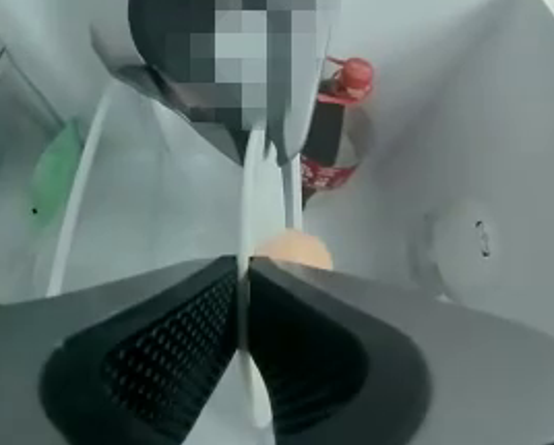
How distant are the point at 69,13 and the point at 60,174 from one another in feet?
0.883

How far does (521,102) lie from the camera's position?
0.247m

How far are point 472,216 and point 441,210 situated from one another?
6.4cm

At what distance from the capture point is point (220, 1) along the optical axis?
0.255ft

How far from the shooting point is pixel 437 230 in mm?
390

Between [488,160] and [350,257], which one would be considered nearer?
[488,160]

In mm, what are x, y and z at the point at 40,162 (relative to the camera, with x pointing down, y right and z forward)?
(-69, -360, 401)

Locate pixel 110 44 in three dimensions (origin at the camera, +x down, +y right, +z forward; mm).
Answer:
(-55, -55, 82)

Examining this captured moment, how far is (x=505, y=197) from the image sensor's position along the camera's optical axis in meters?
0.285

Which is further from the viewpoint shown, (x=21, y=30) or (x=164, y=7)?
(x=21, y=30)

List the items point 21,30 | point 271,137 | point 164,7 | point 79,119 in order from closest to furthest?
point 164,7 → point 271,137 → point 21,30 → point 79,119

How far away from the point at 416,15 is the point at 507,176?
0.185m

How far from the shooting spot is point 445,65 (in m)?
0.323

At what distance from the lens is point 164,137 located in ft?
1.597

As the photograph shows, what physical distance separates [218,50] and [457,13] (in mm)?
300

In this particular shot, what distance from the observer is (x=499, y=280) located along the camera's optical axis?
29.7 cm

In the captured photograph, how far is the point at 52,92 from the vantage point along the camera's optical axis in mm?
352

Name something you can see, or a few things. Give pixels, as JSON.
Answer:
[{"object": "egg", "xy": [296, 249]}]
